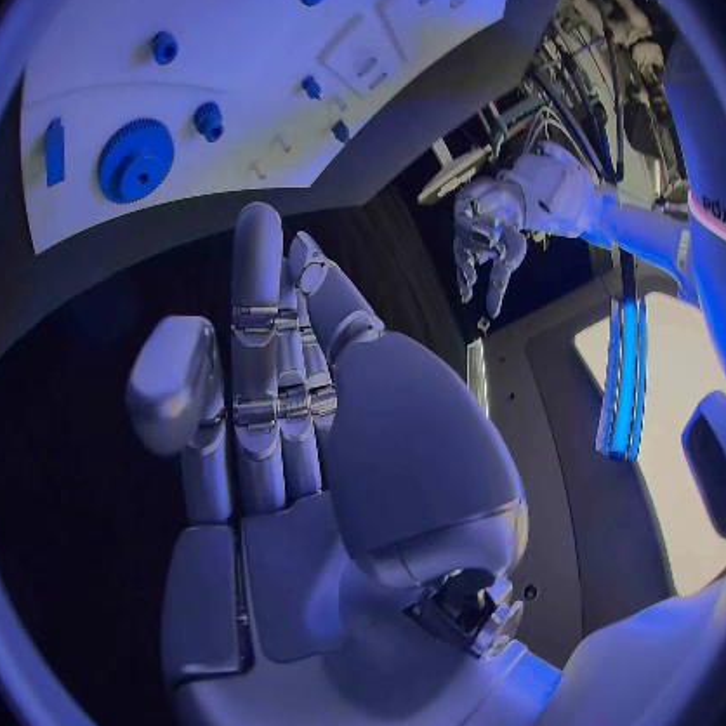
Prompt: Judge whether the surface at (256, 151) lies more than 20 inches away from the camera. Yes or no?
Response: No.

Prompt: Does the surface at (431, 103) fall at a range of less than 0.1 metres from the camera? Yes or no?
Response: No.

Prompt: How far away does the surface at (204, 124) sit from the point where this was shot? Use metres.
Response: About 0.11 metres.

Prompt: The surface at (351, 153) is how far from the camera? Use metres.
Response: About 0.36 metres.

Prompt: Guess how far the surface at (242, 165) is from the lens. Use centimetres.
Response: About 20 centimetres.

